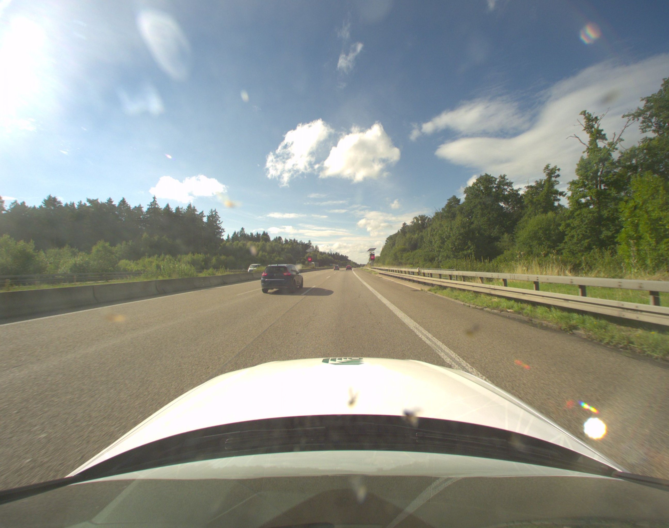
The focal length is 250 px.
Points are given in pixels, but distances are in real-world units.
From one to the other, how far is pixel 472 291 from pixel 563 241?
164 ft

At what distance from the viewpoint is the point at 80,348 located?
476 cm

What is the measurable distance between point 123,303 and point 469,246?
183ft

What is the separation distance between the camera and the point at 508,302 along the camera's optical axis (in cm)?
804

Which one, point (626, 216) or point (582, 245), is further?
point (582, 245)

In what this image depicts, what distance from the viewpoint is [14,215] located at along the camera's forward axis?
76830 mm

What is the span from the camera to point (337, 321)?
6.76 meters

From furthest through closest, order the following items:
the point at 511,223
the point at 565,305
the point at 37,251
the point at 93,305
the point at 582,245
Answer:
the point at 511,223
the point at 582,245
the point at 37,251
the point at 93,305
the point at 565,305

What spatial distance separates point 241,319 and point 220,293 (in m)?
8.12

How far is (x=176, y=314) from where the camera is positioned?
8.13m

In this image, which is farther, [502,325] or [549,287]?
[549,287]

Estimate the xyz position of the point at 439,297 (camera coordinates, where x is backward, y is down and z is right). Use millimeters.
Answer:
(-11535, 1588, 4644)

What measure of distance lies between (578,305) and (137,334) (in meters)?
10.1

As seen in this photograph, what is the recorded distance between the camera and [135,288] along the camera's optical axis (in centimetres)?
1294

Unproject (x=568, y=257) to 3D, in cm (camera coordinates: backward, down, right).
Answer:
(-3874, -82, 3544)

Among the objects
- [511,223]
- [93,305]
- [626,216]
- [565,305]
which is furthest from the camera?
[511,223]

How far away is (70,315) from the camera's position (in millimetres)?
8351

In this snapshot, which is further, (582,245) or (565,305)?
(582,245)

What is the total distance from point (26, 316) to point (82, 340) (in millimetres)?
5594

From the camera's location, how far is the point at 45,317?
795 centimetres

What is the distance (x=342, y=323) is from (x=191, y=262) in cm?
8418

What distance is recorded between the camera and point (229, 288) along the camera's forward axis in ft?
58.6

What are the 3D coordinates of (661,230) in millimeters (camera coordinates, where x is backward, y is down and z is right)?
(-10684, -1361, 13753)
